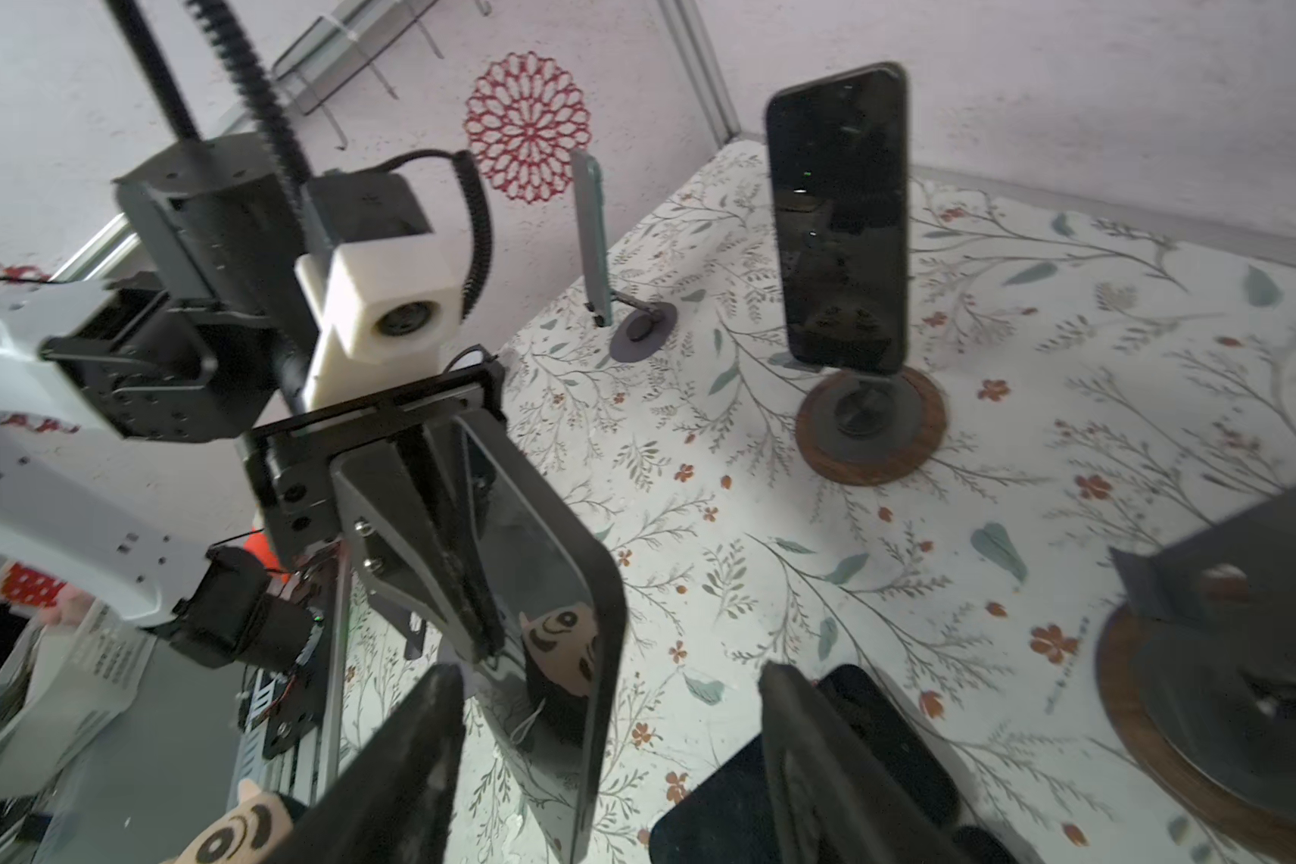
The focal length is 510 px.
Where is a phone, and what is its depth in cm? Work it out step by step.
Position in the image: (833, 120)
Opposite edges: (775, 218), (908, 218)
Apparent size = 908 − 775 = 133 px
Physical size ≈ 6.8 cm
Distance from the camera = focal length × physical size / apparent size = 510 × 6.8 / 133 = 26.1 cm
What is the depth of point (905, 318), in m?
0.270
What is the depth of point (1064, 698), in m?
0.224
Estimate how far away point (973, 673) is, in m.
0.246
